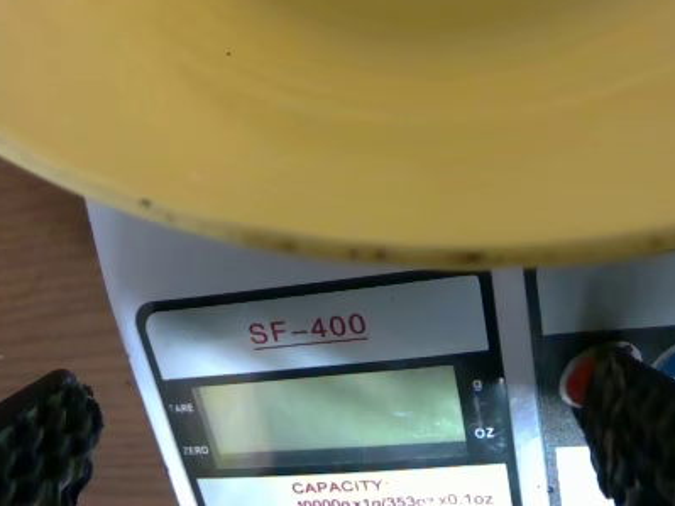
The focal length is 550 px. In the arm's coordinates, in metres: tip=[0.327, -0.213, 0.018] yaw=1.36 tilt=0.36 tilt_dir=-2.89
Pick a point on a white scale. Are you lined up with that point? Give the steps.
White scale: at (340, 390)
Where the gripper would land: (338, 376)
Gap right in the image ≈ 0.000 m
Gap up in the image ≈ -0.003 m
Image right, in the arm's axes = (cos(yaw), sin(yaw)) = (cos(1.36), sin(1.36)) = (0.209, 0.978)
Image up, in the arm's axes = (-sin(yaw), cos(yaw)) = (-0.978, 0.209)
Move = gap right × image right + gap up × image up = 0.000 × (0.209, 0.978) + (-0.003) × (-0.978, 0.209) = (0.003, -0.001) m
Goal = tip + move = (0.327, -0.213) + (0.003, -0.001) = (0.330, -0.214) m
Length of the move = √(0.003² + (-0.001)²) = 0.003 m
Lined up (within 0.02 m)? 0.003 < 0.02, so yes
